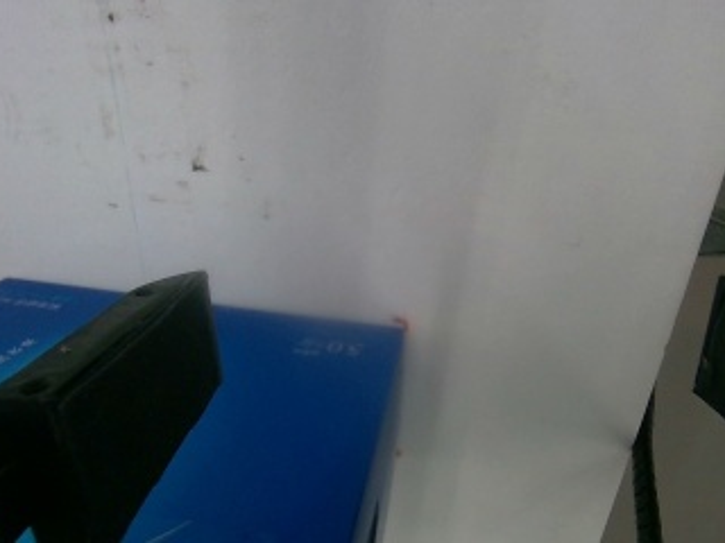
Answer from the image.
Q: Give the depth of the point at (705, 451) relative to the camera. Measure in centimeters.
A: 99.7 cm
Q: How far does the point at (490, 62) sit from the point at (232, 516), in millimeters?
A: 207 mm
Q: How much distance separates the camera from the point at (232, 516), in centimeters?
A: 16.4 cm
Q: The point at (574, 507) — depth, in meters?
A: 0.307 m
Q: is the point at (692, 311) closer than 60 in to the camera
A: yes
